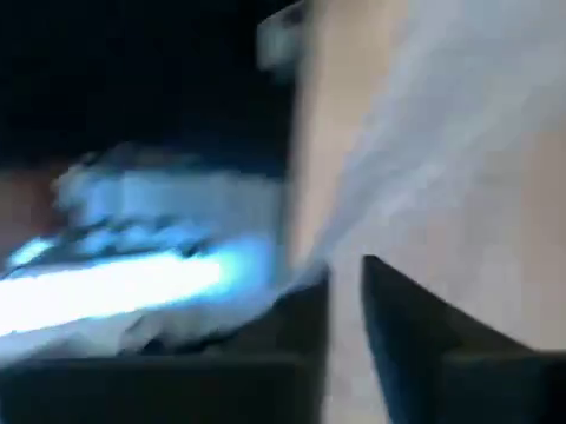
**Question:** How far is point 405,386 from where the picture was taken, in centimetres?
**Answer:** 7.0

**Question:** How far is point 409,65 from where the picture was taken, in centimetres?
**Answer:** 20.2

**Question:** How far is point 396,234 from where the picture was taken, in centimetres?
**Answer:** 21.4

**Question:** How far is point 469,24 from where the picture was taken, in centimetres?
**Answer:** 17.0

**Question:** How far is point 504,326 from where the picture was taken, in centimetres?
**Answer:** 15.9

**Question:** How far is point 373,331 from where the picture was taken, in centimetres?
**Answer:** 9.0

